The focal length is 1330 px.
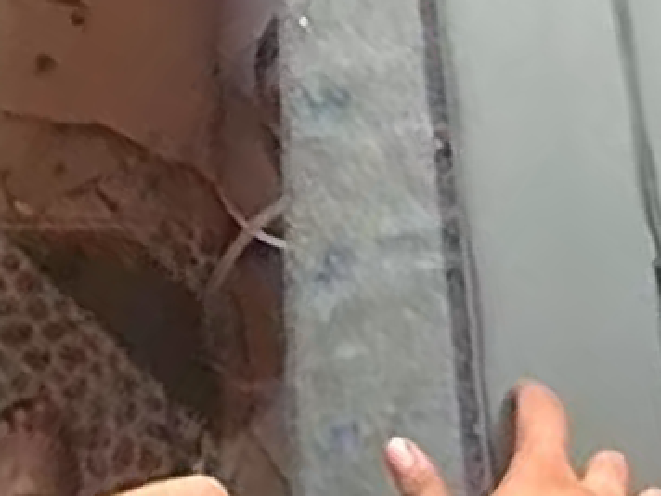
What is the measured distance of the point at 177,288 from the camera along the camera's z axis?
158.8cm

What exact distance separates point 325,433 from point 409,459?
0.064m

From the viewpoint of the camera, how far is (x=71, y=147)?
1.639 meters

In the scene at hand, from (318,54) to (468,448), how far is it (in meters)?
0.240

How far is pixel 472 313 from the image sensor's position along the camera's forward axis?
736 millimetres

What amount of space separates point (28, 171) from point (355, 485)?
3.372 feet

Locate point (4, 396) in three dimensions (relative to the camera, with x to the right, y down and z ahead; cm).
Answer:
(-39.2, 17.9, 157.0)

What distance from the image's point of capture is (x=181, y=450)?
60.32 inches

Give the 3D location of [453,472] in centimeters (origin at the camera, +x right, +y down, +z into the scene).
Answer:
(6.4, 11.8, 70.6)

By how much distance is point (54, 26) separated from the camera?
1726 mm

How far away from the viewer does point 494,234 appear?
746mm

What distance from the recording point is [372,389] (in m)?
0.724

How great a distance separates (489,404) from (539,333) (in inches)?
1.89

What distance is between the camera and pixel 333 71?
769mm

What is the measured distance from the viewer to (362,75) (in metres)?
0.768

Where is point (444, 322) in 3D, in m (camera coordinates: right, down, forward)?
(0.062, 0.041, 0.739)

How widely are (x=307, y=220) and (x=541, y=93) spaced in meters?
0.153

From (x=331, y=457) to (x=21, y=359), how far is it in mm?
965
